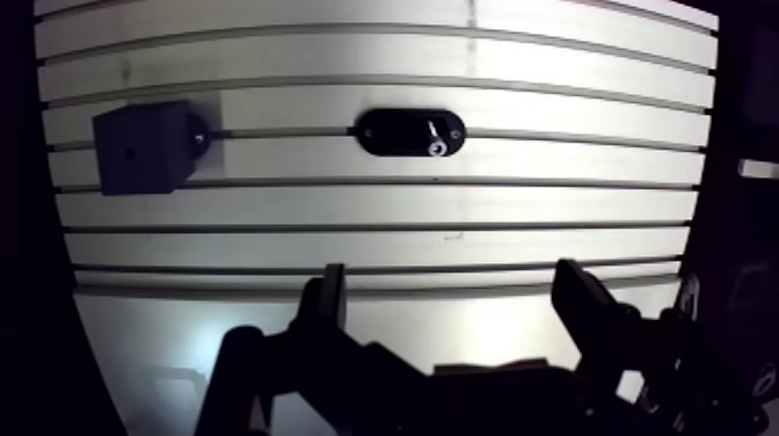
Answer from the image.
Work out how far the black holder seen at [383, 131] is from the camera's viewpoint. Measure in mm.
Roughly 413 millimeters.
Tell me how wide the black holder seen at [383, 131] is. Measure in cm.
Roughly 4.5 centimeters.
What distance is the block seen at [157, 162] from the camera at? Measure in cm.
Roughly 35.2 centimeters.
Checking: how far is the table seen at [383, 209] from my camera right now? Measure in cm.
Roughly 45.3 centimeters.
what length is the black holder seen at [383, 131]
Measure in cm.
Roughly 11.0 centimeters.
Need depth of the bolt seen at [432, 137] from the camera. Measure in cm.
Roughly 41.2 centimeters.
